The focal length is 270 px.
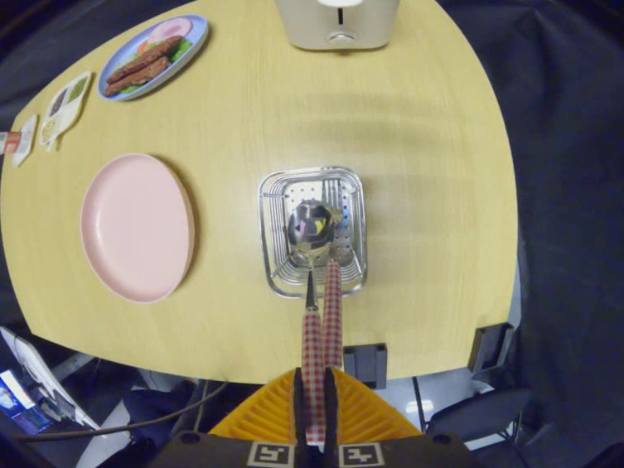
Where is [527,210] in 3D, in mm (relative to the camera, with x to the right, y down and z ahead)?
(588, -94, 555)

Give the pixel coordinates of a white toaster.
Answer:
(332, 4)

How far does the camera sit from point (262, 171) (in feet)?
0.956

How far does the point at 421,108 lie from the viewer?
267mm

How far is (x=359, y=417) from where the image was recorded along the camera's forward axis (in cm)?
7.7

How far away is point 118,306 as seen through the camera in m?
0.317

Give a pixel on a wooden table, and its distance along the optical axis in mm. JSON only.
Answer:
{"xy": [416, 162], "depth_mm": 275}

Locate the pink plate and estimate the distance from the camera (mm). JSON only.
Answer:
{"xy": [139, 228], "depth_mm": 305}

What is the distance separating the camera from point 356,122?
276mm

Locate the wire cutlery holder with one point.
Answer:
(272,202)

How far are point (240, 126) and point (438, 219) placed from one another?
0.260 metres

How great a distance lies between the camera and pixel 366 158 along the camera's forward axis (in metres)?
0.279

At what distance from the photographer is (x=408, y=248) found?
284 mm

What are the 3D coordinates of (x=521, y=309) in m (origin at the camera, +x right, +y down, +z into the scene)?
(0.623, 0.238, 0.579)

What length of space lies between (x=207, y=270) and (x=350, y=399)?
0.848 feet

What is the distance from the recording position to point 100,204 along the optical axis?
11.77 inches

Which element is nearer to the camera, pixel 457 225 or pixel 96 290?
pixel 457 225

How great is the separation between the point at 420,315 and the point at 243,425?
269mm

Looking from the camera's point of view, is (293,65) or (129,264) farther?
(129,264)

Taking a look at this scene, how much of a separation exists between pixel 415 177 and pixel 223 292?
272 mm

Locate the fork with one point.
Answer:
[332, 311]

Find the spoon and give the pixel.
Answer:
[309,225]
